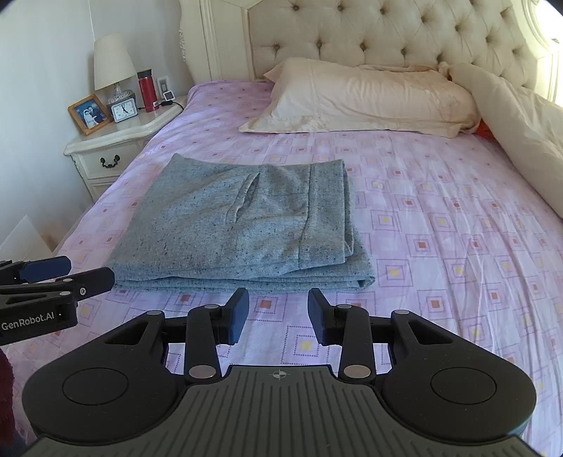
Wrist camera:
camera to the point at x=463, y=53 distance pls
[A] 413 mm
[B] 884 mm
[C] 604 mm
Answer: C
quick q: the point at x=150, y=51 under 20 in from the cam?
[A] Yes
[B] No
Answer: B
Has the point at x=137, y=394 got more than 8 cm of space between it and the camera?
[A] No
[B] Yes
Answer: A
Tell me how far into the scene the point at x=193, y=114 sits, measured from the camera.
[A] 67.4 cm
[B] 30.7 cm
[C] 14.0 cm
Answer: A
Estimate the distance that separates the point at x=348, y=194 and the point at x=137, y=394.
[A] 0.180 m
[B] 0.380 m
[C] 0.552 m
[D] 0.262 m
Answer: D
